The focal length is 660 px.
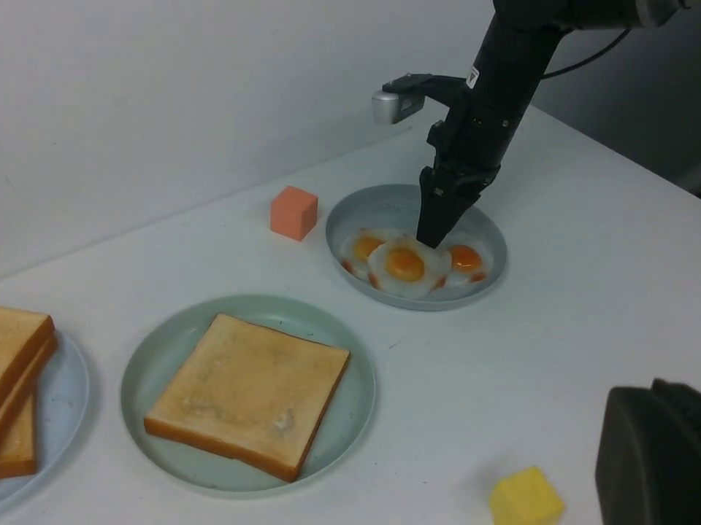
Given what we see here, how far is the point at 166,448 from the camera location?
0.481m

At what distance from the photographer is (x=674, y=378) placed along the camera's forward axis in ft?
1.905

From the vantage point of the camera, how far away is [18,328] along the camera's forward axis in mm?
488

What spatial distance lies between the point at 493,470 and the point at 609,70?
2.763 ft

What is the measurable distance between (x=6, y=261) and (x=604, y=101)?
0.977 m

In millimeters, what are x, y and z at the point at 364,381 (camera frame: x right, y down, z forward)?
(12, 98, 539)

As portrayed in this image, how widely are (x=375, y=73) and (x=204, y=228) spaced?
0.268 m

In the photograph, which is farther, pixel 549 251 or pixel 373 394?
pixel 549 251

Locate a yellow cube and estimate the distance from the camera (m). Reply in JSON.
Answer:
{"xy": [526, 499], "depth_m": 0.439}

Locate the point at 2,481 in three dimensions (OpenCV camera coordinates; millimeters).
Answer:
(-229, 145, 452)

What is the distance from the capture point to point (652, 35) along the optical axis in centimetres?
113.4

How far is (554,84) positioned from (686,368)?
56.3 cm

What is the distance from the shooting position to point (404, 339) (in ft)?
1.920

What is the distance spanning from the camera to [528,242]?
2.335ft

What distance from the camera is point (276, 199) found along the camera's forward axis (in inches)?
26.11

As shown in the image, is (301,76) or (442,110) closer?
(301,76)

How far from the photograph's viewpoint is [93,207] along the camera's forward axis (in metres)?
0.619

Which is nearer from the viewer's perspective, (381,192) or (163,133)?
(163,133)
